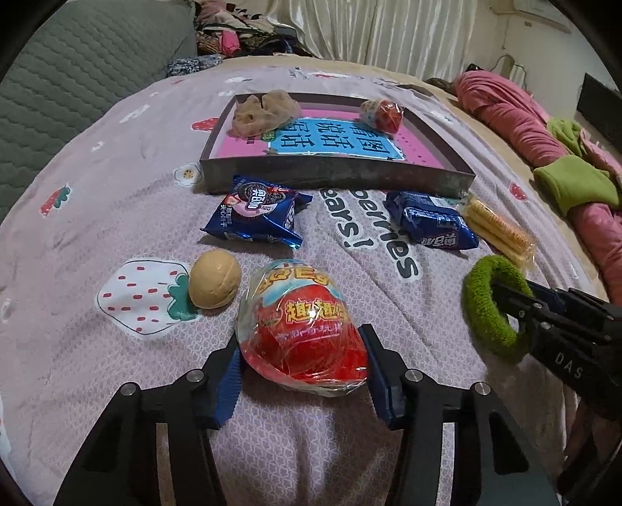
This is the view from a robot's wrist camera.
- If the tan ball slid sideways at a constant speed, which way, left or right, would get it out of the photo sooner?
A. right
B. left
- B. left
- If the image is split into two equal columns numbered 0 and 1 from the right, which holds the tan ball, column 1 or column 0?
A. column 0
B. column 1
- B. column 1
